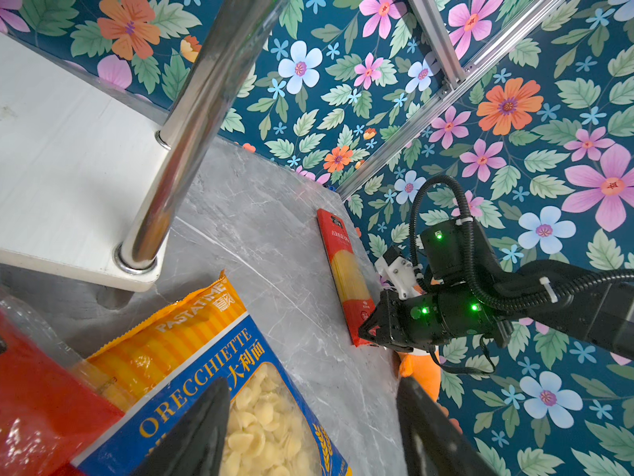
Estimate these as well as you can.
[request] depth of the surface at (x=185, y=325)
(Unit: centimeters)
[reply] 24 cm.
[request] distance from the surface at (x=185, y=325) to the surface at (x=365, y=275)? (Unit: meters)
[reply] 0.46 m.
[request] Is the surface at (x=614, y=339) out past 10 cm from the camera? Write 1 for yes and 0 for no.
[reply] 1
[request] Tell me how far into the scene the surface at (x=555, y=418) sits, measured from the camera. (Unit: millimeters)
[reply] 488 mm.
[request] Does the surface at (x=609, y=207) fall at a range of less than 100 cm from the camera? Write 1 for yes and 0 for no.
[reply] 1
